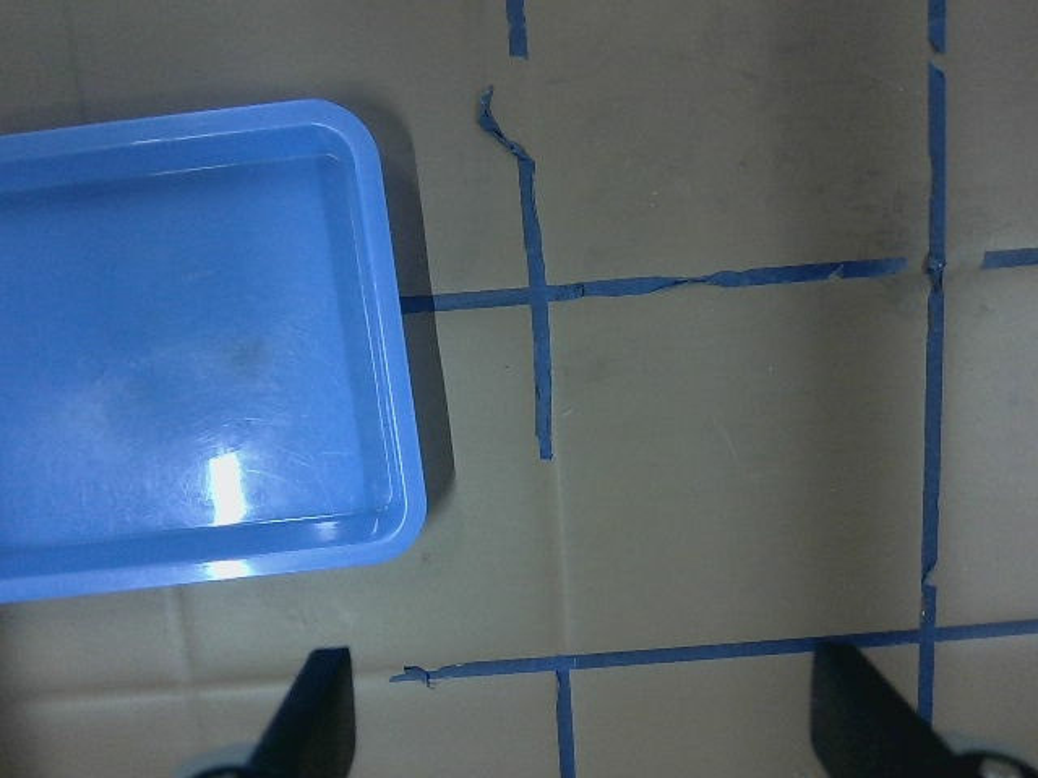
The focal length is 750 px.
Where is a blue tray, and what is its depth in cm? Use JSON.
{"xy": [206, 409], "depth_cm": 46.4}
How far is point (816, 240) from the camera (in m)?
0.448
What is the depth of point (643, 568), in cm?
48.3
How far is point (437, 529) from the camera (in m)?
0.478
